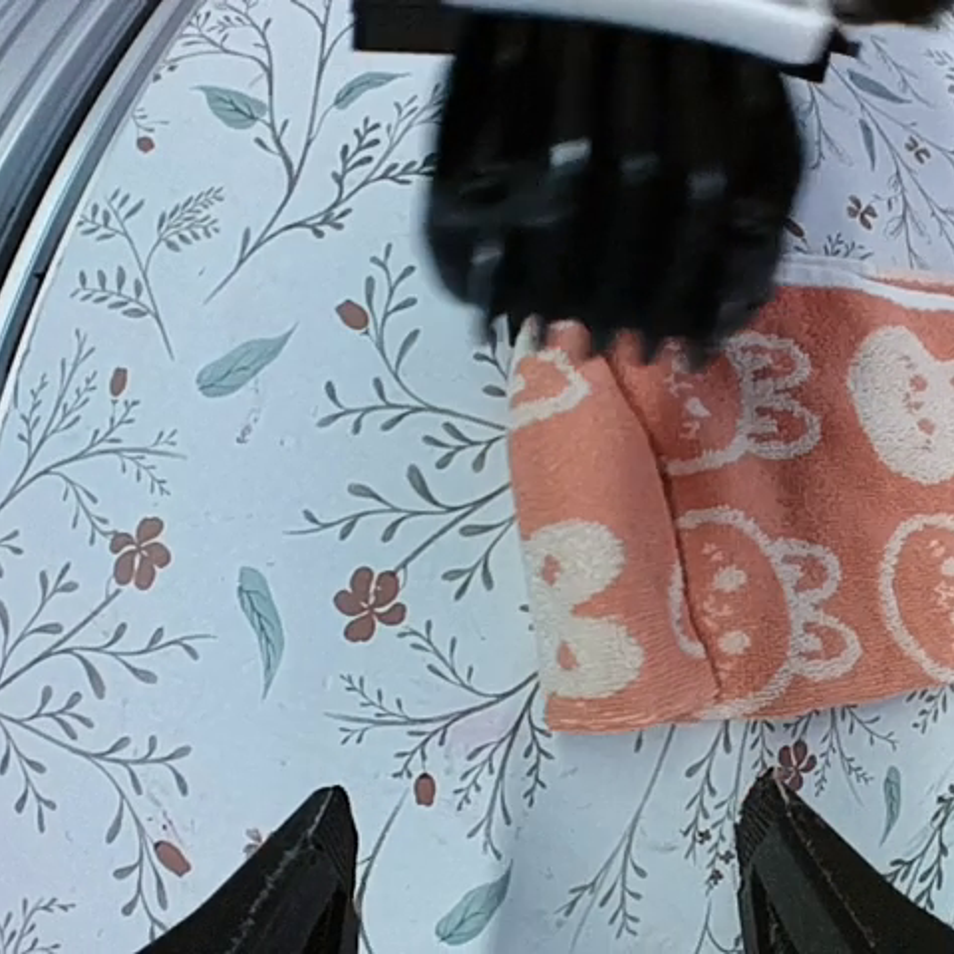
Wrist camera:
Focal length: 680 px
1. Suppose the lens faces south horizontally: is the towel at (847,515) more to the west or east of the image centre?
West.
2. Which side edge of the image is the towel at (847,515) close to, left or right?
Right.
